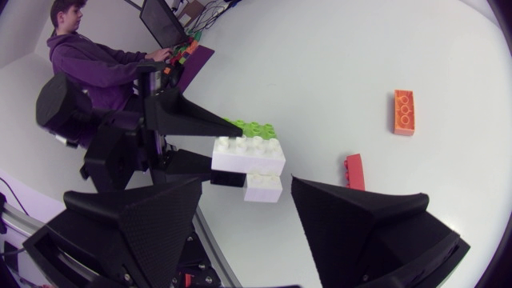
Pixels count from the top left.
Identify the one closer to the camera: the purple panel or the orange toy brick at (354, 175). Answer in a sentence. The nearer to the camera, of the purple panel and the orange toy brick at (354, 175), is the orange toy brick.
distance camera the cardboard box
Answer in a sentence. Measured from the camera, the cardboard box is 166.5 centimeters away.
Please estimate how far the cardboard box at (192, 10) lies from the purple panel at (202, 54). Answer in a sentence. Measured in 3D, the distance from the cardboard box at (192, 10) to the purple panel at (202, 54) is 149.5 centimeters.
